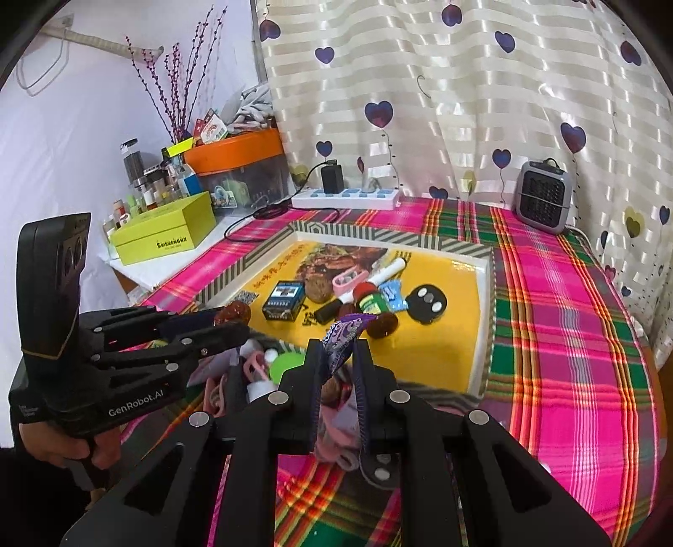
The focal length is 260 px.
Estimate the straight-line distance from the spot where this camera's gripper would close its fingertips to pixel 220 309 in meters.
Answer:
0.104

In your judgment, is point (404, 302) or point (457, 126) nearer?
point (404, 302)

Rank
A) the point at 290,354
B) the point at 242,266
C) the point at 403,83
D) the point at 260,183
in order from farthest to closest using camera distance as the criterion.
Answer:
the point at 260,183 → the point at 403,83 → the point at 242,266 → the point at 290,354

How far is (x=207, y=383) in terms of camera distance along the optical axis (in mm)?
203

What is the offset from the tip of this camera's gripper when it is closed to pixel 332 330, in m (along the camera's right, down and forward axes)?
(-0.002, -0.012, 0.002)

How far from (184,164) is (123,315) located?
61.7 cm

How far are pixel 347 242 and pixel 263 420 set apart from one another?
359 mm

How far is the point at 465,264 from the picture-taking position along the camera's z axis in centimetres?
32.0

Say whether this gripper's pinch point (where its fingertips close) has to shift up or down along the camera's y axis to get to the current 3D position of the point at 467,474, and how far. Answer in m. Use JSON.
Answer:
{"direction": "down", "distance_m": 0.018}

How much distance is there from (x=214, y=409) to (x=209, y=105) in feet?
3.128

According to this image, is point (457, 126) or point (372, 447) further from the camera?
point (457, 126)

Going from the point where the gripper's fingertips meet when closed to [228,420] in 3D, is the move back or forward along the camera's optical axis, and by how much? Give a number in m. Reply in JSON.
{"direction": "back", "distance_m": 0.059}

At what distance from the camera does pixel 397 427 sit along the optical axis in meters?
0.068

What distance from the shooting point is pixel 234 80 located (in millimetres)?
597

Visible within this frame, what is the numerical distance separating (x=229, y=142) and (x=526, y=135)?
2.148 feet

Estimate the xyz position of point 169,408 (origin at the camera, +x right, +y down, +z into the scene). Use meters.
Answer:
(-0.165, 0.126, 0.197)

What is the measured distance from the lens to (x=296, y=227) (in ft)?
1.447

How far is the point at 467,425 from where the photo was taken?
6.2cm

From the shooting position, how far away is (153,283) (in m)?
0.424

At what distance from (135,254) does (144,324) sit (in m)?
0.535

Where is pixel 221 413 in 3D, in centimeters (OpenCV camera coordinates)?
(-9.2, 10.7, 17.7)

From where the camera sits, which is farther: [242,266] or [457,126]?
[457,126]

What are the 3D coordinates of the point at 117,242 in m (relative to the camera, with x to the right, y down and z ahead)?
(-0.570, -0.103, 0.495)

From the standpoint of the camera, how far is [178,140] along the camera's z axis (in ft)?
2.166

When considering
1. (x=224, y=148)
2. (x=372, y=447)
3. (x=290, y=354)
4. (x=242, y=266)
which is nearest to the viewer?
(x=372, y=447)

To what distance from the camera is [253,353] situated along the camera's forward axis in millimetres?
210

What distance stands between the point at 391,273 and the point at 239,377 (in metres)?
0.207
